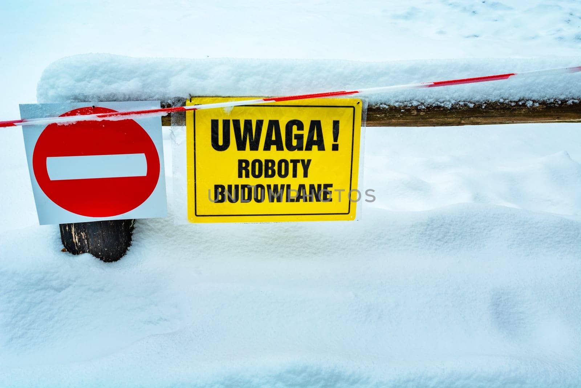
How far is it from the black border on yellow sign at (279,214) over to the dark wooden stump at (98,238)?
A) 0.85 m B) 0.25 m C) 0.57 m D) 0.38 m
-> D
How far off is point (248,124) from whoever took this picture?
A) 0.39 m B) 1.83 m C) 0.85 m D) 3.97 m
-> C
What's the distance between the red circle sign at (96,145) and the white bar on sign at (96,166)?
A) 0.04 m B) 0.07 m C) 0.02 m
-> A
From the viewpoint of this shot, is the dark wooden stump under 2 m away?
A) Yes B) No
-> A
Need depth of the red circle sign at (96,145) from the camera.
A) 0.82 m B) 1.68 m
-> A
